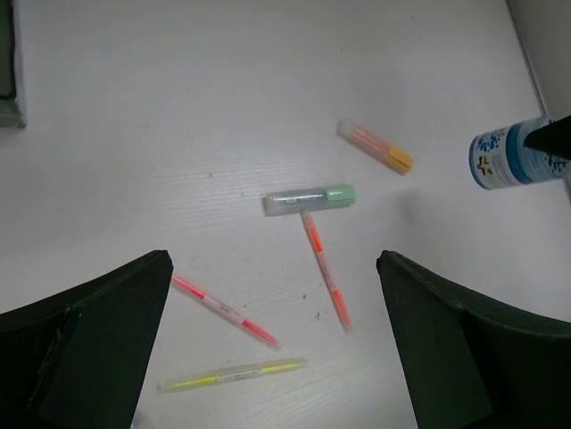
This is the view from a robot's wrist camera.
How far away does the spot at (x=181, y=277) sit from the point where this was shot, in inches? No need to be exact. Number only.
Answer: 14
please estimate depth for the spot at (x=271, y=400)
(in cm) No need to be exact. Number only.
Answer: 36
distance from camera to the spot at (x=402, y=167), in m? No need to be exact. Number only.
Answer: 0.48
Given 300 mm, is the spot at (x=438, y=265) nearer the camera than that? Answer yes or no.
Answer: no
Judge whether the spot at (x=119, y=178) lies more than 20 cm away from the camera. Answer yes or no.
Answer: yes
